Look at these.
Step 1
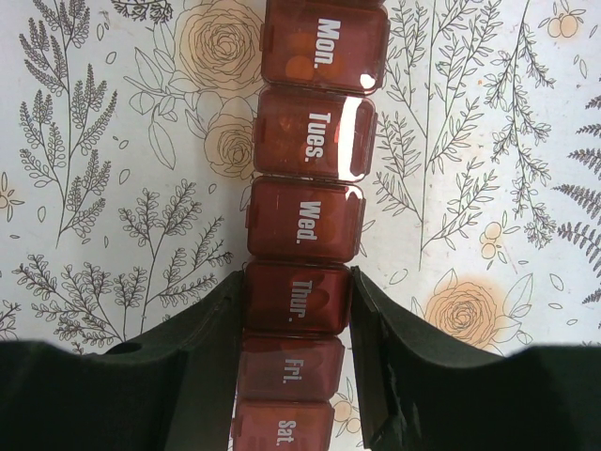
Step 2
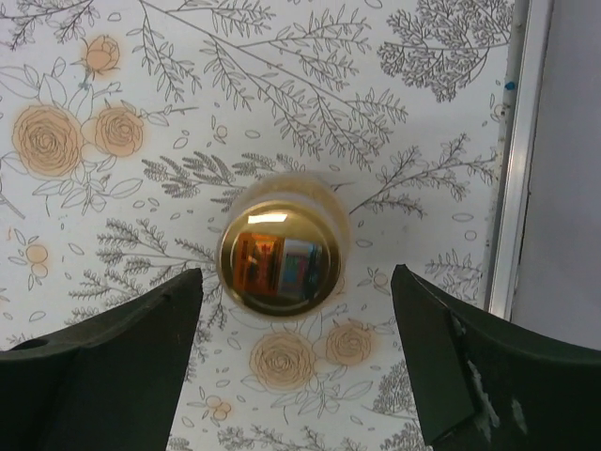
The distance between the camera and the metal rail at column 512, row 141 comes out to 197 mm.
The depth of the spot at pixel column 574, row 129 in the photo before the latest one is 185 mm.
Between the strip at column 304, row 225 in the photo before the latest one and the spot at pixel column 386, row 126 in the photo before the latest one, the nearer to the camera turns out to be the strip at column 304, row 225 in the photo before the latest one.
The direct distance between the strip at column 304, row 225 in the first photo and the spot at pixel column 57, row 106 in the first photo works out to 113 mm.
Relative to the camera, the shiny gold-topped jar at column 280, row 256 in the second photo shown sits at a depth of 109 mm.
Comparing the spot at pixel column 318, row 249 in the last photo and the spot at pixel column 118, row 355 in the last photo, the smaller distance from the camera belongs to the spot at pixel column 118, row 355 in the last photo.
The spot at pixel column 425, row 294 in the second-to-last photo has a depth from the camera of 184 mm.
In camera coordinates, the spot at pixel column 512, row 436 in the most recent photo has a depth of 69 mm.
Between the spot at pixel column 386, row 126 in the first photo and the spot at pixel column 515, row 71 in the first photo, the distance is 70 mm.
